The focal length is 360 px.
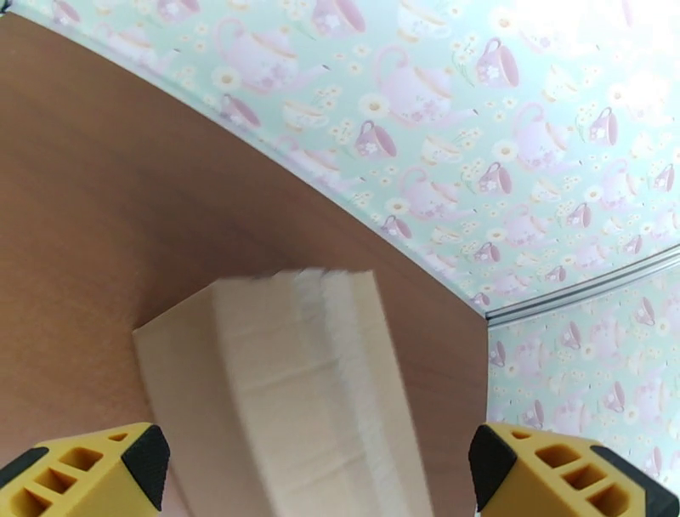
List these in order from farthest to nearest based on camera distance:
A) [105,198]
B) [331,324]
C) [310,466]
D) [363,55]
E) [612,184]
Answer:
[612,184] > [363,55] > [105,198] > [331,324] > [310,466]

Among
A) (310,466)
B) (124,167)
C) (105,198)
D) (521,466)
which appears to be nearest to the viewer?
(521,466)

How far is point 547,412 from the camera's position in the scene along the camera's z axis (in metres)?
0.603

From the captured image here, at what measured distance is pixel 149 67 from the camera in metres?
0.377

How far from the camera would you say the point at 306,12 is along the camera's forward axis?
308 mm

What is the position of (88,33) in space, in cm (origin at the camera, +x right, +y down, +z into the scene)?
(-31.6, -31.7, 31.5)

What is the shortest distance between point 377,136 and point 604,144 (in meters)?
0.342

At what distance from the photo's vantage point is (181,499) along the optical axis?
0.833 ft

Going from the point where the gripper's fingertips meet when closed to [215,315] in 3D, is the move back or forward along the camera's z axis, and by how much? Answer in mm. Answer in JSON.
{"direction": "forward", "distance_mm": 78}

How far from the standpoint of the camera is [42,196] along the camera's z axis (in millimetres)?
248

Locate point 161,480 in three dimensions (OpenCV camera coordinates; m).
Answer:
(-0.047, 0.062, 0.082)

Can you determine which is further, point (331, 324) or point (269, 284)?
point (331, 324)

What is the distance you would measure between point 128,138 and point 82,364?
0.774 feet

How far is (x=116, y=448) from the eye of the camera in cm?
6.9

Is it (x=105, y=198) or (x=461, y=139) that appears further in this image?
(x=461, y=139)

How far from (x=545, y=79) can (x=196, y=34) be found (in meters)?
0.420

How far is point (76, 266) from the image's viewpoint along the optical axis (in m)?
0.260

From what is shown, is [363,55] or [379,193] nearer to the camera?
[363,55]

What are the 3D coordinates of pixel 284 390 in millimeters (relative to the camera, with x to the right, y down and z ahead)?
(-19, 63, 176)

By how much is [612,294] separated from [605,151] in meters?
0.397

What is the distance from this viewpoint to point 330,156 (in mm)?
494

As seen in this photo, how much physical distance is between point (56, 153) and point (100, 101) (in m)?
0.086

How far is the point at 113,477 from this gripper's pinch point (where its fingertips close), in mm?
59

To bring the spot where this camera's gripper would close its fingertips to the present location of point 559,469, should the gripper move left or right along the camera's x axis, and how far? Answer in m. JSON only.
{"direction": "right", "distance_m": 0.051}

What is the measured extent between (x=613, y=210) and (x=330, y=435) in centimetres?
59.6

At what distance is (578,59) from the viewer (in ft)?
0.887

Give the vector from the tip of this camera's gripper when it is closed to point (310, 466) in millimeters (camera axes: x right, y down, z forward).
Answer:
(-8, 58, 80)
